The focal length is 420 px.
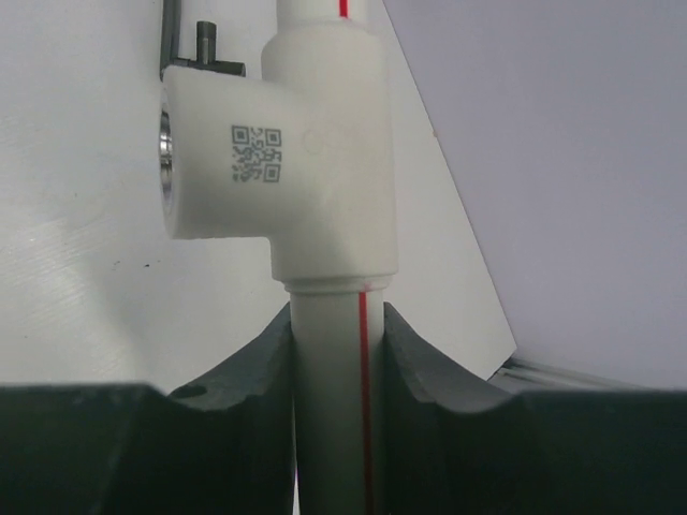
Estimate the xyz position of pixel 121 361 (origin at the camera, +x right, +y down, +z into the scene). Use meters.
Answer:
(-0.226, 0.099, 0.421)

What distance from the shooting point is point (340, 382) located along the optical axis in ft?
0.340

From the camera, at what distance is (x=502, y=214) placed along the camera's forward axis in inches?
25.44

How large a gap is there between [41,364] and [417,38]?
61.1 cm

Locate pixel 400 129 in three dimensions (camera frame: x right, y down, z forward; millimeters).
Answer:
(83, -198, 620)

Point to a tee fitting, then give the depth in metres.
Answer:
(322, 204), 0.093 metres

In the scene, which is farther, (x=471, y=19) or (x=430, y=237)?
(x=430, y=237)

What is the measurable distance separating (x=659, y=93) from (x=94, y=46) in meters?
0.570

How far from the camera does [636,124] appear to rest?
450 millimetres

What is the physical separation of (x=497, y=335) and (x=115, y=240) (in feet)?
1.979

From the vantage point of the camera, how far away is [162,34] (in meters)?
0.438

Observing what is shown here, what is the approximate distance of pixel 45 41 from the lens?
392 mm

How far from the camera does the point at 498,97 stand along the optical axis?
554 mm

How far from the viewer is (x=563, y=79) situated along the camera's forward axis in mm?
482

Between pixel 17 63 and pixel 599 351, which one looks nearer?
pixel 17 63

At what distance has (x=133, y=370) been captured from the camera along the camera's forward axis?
42.6cm

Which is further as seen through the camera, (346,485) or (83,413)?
(346,485)

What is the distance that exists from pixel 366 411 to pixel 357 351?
0.015 m
